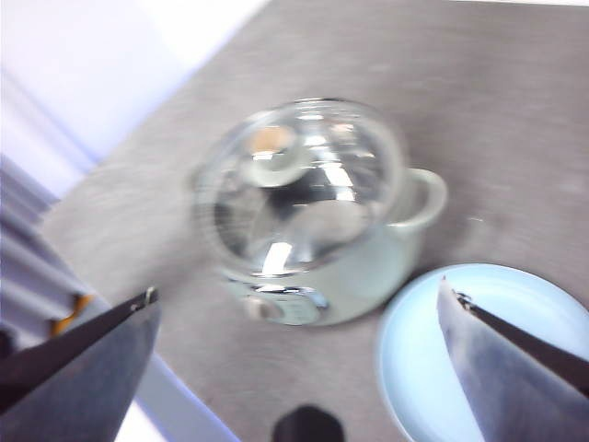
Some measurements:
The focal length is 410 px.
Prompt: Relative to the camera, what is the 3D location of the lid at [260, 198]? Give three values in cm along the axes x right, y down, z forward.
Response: -5.2, -2.7, 52.4

